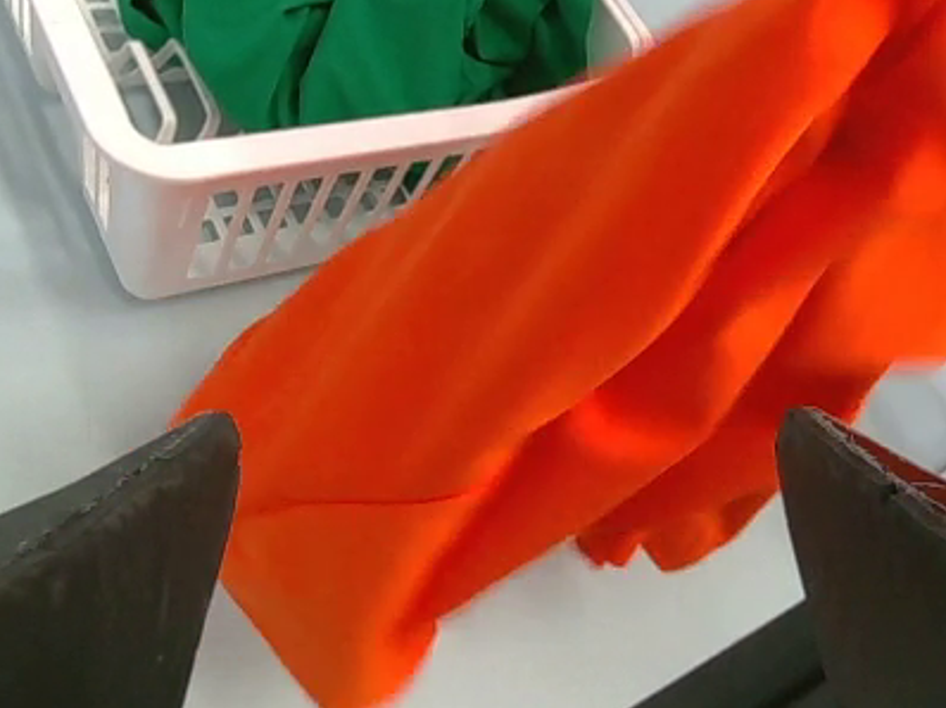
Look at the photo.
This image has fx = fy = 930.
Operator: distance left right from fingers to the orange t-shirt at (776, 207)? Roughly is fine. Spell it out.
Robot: six centimetres to the right
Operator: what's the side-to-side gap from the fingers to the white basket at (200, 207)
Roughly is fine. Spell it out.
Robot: thirteen centimetres to the left
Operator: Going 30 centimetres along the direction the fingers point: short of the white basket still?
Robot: no
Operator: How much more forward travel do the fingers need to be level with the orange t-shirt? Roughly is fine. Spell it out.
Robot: eight centimetres
